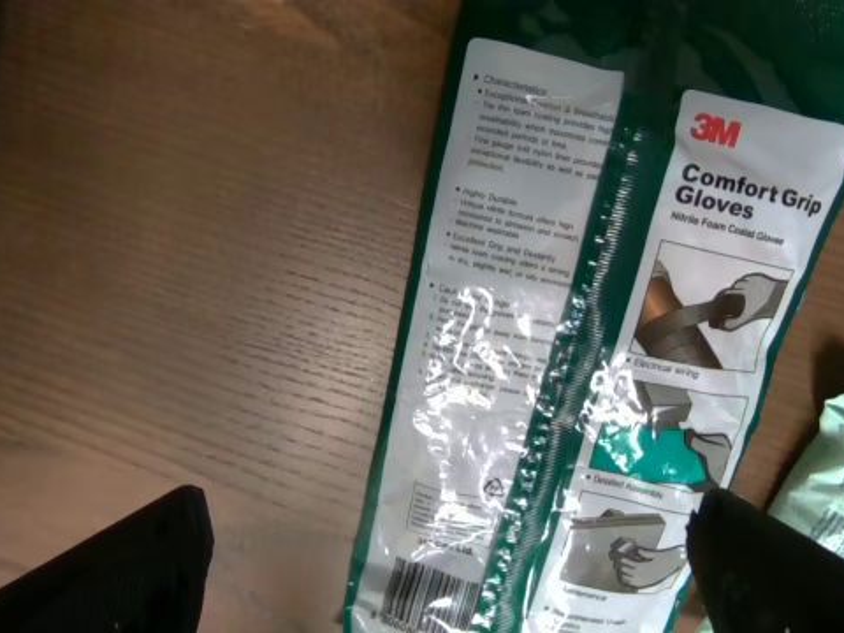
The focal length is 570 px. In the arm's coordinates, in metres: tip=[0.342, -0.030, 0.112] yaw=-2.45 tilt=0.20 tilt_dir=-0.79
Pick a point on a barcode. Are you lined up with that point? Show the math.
Barcode: at (431, 598)
Spot straight below the gripper: (449, 335)
Gap right in the picture ~ -0.007 m
Gap up in the picture ~ -0.110 m
Picture right, in the arm's axes = (cos(yaw), sin(yaw)) = (cos(-2.45), sin(-2.45)) = (-0.770, -0.638)
Picture up, in the arm's axes = (-sin(yaw), cos(yaw)) = (0.638, -0.770)
Move = gap right * picture right + gap up * picture up = -0.007 * (-0.770, -0.638) + (-0.110) * (0.638, -0.770) = (-0.065, 0.089) m
New position = tip + move = (0.342, -0.030) + (-0.065, 0.089) = (0.277, 0.059) m
Length of the move = sqrt((-0.065)**2 + 0.089**2) = 0.110 m
Lined up (within 0.02 m)? 0.110 >= 0.02, so no
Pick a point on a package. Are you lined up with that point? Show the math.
Package: at (658, 125)
Spot straight below the gripper: (449, 335)
Gap right in the picture ~ 0.065 m
Gap up in the picture ~ 0.071 m
Picture right, in the arm's axes = (cos(yaw), sin(yaw)) = (cos(-2.45), sin(-2.45)) = (-0.770, -0.638)
Picture up, in the arm's axes = (-sin(yaw), cos(yaw)) = (0.638, -0.770)
Move = gap right * picture right + gap up * picture up = 0.065 * (-0.770, -0.638) + 0.071 * (0.638, -0.770) = (-0.005, -0.096) m
New position = tip + move = (0.342, -0.030) + (-0.005, -0.096) = (0.337, -0.126) m
Length of the move = sqrt((-0.005)**2 + (-0.096)**2) = 0.096 m
Lined up (within 0.02 m)? 0.096 >= 0.02, so no
